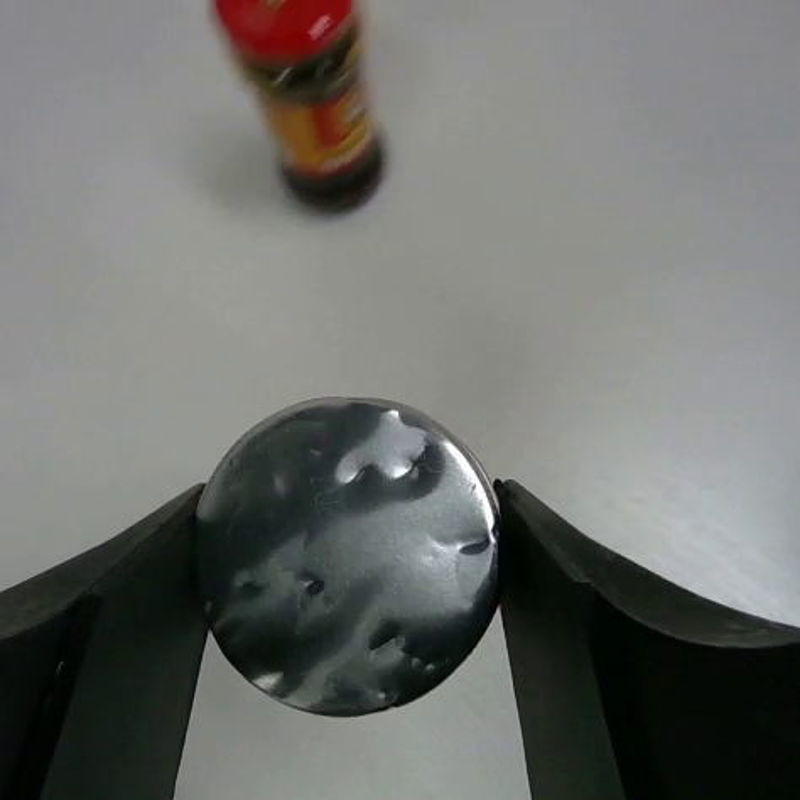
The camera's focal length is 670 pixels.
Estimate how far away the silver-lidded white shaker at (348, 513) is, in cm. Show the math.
Actual span ≈ 5.6 cm
Endpoints: (348, 399), (348, 716)
Span in the image = 716 - 399 = 317 px
Depth = focal length * actual span / span in the image = 670 * 5.6 / 317 = 11.8 cm
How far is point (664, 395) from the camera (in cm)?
36.3
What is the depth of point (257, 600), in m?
0.12
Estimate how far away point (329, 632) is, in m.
0.11
